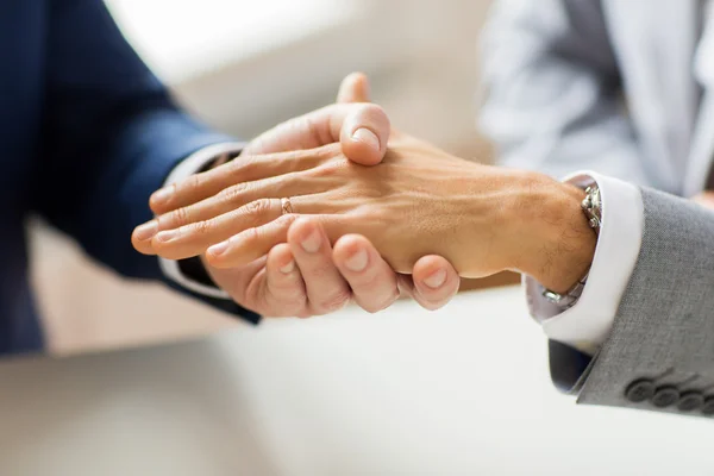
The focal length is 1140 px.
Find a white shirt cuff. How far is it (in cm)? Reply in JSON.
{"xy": [602, 269], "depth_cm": 52.9}
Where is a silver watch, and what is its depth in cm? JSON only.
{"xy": [594, 223], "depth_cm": 54.7}
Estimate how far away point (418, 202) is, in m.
0.55
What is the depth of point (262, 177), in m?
0.57
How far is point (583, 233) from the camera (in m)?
0.55
